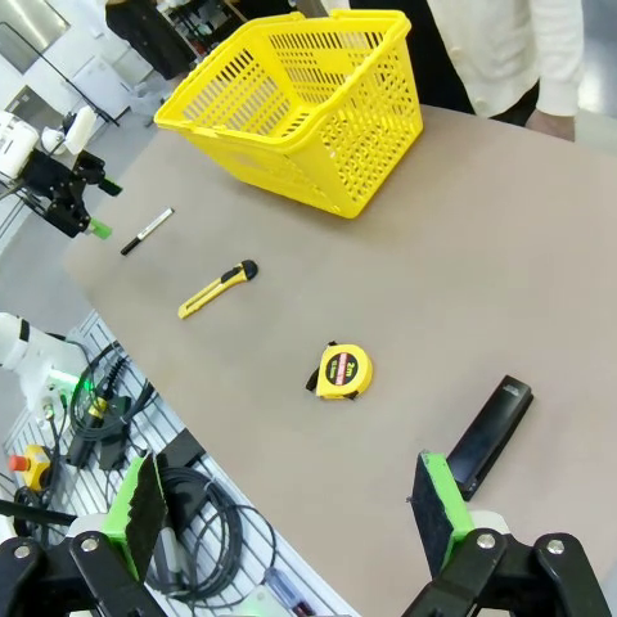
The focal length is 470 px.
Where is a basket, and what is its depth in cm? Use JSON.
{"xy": [305, 129], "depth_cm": 45.3}
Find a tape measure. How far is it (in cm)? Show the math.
Position in the image: (342, 375)
Edges: (330, 398), (358, 346)
Apparent span = √((358 - 330)² + (398 - 346)²) = 59 px
Actual span ≈ 6.4 cm
Depth = focal length · actual span / apparent span = 470 · 6.4 / 59 = 51.0 cm
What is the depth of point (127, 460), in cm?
83.5
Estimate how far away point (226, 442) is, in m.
0.563
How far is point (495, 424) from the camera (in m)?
0.372
